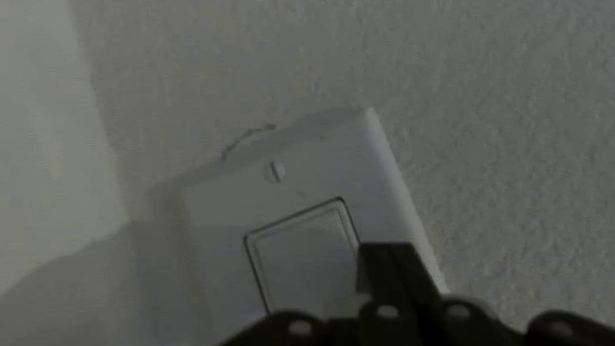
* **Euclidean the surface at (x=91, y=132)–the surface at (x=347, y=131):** 0.086 metres.
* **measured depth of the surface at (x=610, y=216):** 0.176 metres.
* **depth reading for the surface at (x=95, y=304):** 0.178 metres.
